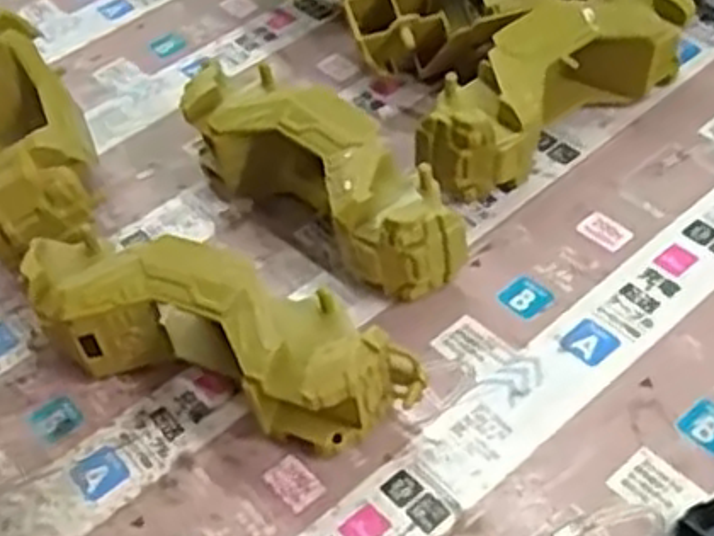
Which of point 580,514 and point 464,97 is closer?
point 580,514

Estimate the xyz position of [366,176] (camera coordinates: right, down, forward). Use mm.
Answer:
(4, -40, 441)

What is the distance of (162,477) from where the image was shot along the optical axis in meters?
0.410

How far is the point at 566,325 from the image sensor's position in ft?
1.458

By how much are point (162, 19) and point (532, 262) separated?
30.9cm

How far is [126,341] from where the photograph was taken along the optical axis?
0.425 metres

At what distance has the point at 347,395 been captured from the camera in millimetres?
378

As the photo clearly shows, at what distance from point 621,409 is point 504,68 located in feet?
0.560

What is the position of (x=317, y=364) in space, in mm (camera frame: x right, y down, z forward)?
(-15, 36, 376)

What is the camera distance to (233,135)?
483 mm

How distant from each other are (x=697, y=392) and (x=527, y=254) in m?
0.100

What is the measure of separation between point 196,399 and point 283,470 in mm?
53

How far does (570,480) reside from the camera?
39.5 cm

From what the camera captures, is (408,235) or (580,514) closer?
(580,514)

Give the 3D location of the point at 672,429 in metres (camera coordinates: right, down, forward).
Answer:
(0.125, 0.064, 0.406)

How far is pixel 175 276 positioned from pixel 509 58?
19.6cm

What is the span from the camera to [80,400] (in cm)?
44.1

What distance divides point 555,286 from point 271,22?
0.882 ft

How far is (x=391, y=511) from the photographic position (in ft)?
1.287

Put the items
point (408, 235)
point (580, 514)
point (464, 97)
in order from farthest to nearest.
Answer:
point (464, 97) → point (408, 235) → point (580, 514)

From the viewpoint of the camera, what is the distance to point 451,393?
0.426 metres

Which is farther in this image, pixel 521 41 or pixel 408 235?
pixel 521 41

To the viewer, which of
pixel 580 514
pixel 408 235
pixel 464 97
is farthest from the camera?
pixel 464 97
